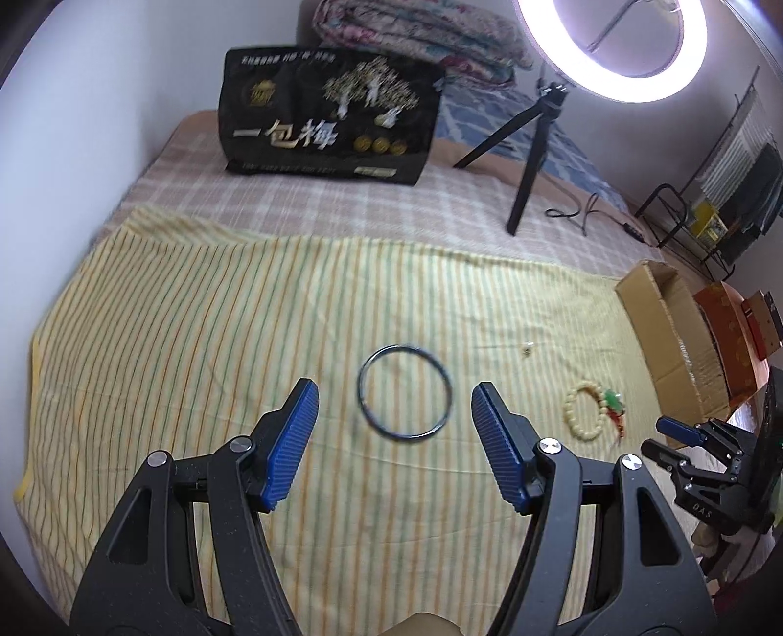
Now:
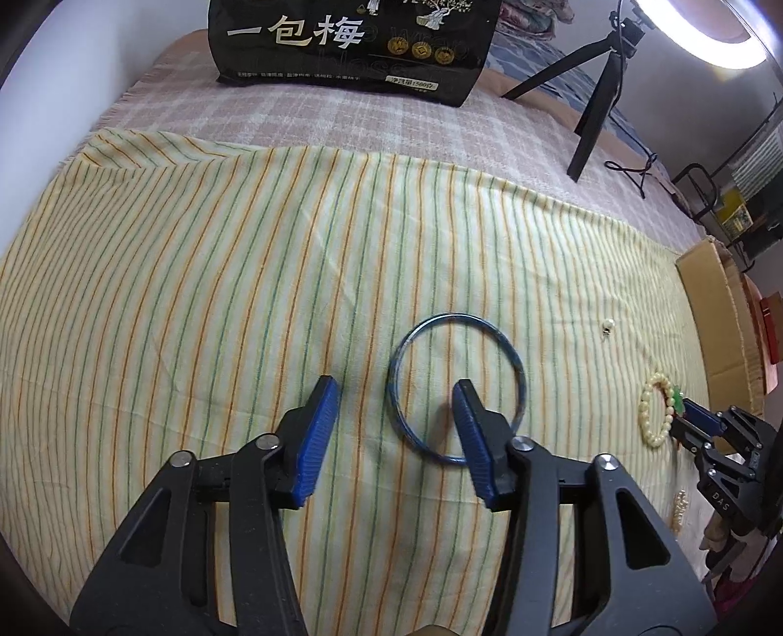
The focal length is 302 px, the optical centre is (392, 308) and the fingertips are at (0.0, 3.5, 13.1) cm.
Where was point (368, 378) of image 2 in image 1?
[346, 383]
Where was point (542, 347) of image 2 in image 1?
[467, 365]
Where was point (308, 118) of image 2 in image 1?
[299, 209]
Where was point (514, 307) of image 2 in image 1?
[444, 339]
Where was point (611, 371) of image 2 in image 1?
[532, 380]
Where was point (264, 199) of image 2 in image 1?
[274, 274]
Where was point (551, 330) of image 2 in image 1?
[474, 353]
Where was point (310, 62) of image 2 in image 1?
[298, 158]
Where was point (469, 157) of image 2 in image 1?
[416, 232]
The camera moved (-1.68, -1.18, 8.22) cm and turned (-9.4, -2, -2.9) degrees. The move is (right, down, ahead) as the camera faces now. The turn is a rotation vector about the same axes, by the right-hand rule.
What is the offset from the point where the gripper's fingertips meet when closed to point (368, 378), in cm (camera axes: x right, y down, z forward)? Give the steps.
Same point in image 1: (346, 383)
Lens distortion: small
Without the rotation = (346, 383) rotated by (9.4, 2, 2.9) degrees = (355, 330)
Parallax in y = 330 - 378 = -48 px
Pixels from centre = 330 - 308 = 22 px
Depth = (focal length * move down - pixels from centre * move ahead) / parallax = (302 * (-1.18) - 22 * 8.22) / (-48) = (-356.36 - 180.84) / (-48) = -537.2 / (-48) = 11.2 cm
Right of the camera = (x - centre x) * depth / focal length = (368 - 392) * 11.2 / 302 = -0.9 cm
Down from the camera = (y - centre y) * depth / focal length = (378 - 308) * 11.2 / 302 = 2.6 cm
Offset = (right, down, depth) - fingertips = (-0.9, 2.6, 11.2) - (0.0, 3.5, 13.1) = (-0.9, -0.9, -1.9) cm
Would closing now pinch that exact spot? maybe
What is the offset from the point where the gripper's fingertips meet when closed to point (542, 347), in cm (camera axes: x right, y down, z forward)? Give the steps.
Same point in image 1: (467, 365)
Lens distortion: too large to triangulate
Estimated depth ≈ 14.9 cm
Right of the camera ≈ 8.1 cm
Down from the camera ≈ 2.1 cm
Offset = (right, down, depth) - fingertips = (8.1, 2.1, 14.9) - (0.0, 3.5, 13.1) = (8.1, -1.4, 1.8) cm
Would closing now pinch that exact spot? no
